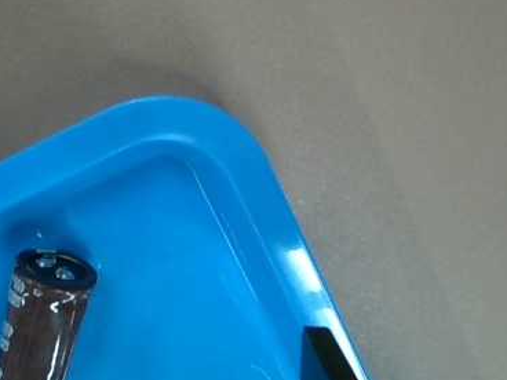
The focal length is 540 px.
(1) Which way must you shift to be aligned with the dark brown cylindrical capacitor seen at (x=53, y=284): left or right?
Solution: left
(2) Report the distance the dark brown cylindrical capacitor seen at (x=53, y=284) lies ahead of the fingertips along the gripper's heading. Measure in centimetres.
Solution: 1.0
